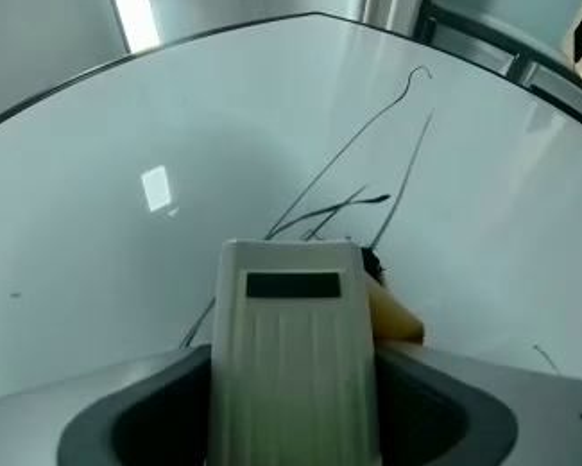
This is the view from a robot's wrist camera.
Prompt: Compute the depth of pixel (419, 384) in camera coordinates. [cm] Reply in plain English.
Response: The distance between the lens and pixel (419, 384) is 6.5 centimeters.

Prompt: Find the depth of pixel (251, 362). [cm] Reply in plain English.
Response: The z-distance from the camera to pixel (251, 362) is 7.4 centimeters.

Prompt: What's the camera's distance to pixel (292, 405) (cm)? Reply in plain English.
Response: In camera coordinates, pixel (292, 405) has a depth of 7.0 centimeters.

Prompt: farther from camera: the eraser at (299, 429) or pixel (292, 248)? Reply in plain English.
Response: For the eraser at (299, 429) versus pixel (292, 248), the deeper object is pixel (292, 248).

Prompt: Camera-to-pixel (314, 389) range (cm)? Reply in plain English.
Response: Measured from the camera, pixel (314, 389) is 7.3 centimeters away.

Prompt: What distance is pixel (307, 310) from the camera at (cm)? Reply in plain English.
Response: The depth at pixel (307, 310) is 8.1 centimeters.

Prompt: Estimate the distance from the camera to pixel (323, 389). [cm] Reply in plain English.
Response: Along the camera's viewing axis, pixel (323, 389) is 7.3 centimeters out.

